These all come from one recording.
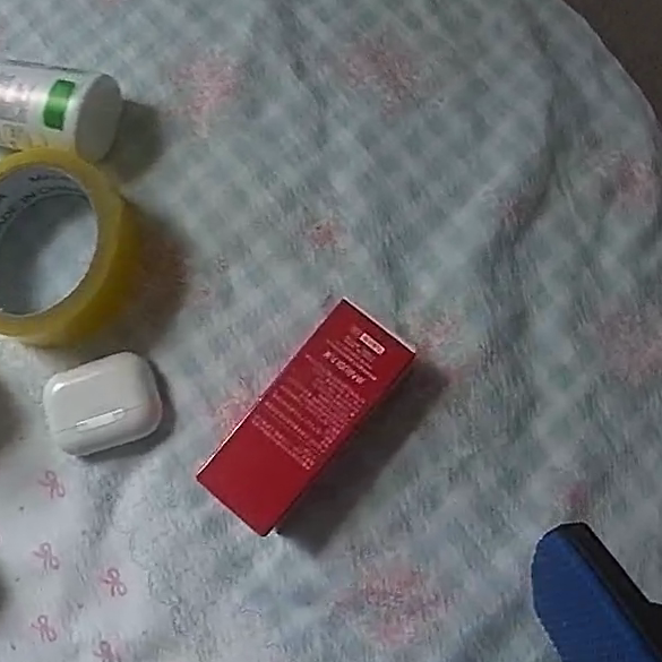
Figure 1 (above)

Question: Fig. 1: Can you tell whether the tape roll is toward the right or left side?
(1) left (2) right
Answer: 1

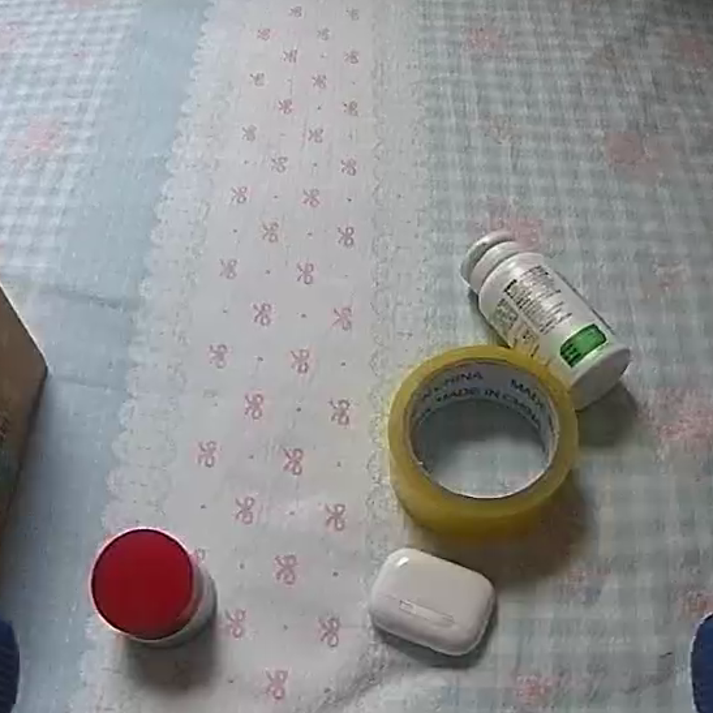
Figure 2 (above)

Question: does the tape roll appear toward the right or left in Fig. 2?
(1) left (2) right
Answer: 2

